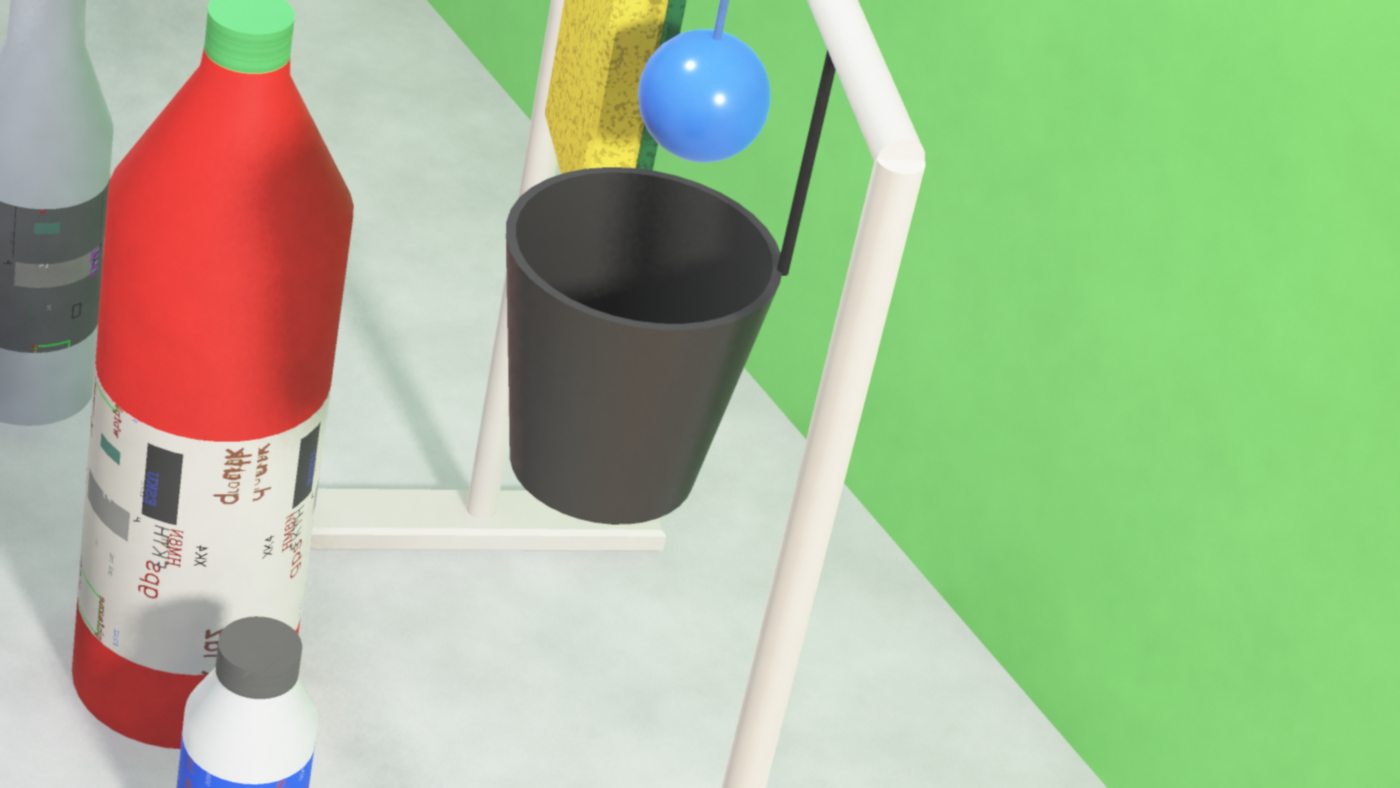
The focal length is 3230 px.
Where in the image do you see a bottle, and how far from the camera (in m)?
[208, 376], 1.156 m

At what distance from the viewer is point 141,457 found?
1184 millimetres

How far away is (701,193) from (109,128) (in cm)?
44.5

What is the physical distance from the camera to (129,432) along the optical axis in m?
1.182

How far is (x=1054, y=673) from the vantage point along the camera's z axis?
135.9 centimetres

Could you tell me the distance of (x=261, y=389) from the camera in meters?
1.165

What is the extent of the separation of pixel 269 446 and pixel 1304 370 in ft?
1.251

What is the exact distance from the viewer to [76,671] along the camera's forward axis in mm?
1277

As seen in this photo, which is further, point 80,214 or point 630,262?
point 80,214

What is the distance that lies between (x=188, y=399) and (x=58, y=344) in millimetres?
242

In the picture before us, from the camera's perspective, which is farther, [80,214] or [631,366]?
[80,214]

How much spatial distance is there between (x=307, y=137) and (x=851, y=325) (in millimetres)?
328

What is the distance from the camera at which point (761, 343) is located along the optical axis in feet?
4.970

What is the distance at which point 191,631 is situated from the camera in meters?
1.229

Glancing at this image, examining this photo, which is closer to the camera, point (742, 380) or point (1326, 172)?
point (1326, 172)

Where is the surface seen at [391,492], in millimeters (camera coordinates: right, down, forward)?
(-133, 43, 1395)

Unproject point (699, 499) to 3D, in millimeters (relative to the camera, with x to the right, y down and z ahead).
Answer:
(0, 47, 1447)

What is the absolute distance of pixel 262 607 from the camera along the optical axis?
1236 mm
